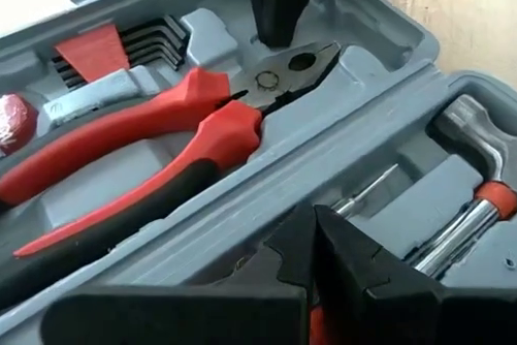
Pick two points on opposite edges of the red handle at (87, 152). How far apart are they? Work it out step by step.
Physical size ≈ 8.9 cm
Edges: (0, 197), (229, 81)
Size in pixels = sqrt((229 - 0)^2 + (197 - 81)^2) = 257 px
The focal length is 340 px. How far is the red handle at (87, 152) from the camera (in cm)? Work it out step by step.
Depth = focal length * physical size / size in pixels = 340 * 8.9 / 257 = 11.8 cm
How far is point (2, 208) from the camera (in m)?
0.114
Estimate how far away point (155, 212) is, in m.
0.106
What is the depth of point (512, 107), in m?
0.127
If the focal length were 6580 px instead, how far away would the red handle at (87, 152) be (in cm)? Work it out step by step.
Depth = focal length * physical size / size in pixels = 6580 * 8.9 / 257 = 227.9 cm
